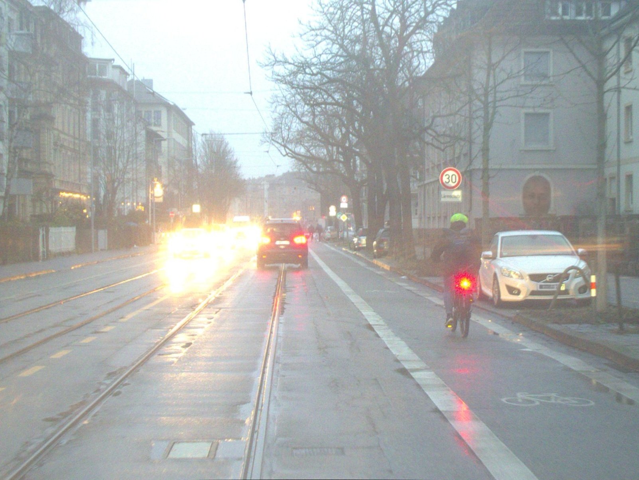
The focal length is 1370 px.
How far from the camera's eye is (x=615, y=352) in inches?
639

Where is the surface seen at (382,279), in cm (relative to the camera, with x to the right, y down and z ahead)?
(170, 106, 3718)

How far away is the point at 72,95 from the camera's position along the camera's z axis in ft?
221

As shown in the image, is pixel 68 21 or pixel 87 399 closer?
pixel 87 399

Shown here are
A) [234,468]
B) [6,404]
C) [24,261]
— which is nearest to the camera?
[234,468]

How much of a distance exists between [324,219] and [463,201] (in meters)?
3.80

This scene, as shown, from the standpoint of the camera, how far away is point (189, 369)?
618 inches

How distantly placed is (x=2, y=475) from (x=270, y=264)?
39.5 metres

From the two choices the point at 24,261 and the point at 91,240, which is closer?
the point at 24,261

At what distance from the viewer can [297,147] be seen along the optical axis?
122 ft

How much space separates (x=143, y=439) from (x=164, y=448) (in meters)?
0.34

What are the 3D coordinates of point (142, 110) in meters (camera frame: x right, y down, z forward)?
(-8.92, -6.47, 68.78)

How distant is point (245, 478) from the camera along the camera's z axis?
872 cm

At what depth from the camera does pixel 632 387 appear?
1388 centimetres

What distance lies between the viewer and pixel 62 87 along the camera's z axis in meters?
67.7

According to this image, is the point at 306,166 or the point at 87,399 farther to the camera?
the point at 306,166

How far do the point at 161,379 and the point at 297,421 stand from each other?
353cm

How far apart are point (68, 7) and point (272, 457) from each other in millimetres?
60179

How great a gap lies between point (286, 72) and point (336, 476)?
4951 cm

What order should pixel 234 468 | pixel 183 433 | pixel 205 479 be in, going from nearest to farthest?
pixel 205 479 → pixel 234 468 → pixel 183 433

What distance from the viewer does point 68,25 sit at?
224 feet

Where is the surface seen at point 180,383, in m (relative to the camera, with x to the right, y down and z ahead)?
(-1.42, 1.46, 14.01)

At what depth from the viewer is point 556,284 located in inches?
979
